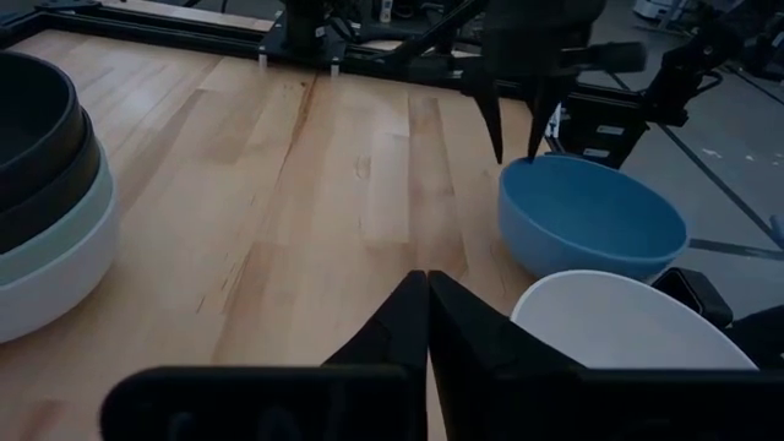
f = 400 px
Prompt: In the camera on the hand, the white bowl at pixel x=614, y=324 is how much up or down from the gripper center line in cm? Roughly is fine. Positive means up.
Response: -10

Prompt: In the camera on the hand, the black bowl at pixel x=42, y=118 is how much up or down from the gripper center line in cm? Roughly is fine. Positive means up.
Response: +3

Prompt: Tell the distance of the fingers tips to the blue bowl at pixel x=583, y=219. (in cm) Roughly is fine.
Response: 32

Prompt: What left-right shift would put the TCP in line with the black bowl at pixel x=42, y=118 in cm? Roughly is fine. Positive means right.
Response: -23

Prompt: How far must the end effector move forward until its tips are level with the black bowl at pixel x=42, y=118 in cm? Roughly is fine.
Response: 15

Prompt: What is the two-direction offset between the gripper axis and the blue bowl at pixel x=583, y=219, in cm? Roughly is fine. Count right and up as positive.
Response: [+17, -7]

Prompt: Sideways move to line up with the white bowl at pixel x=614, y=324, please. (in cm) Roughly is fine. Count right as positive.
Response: +14

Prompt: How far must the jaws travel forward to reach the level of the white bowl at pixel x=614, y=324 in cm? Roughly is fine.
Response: 13

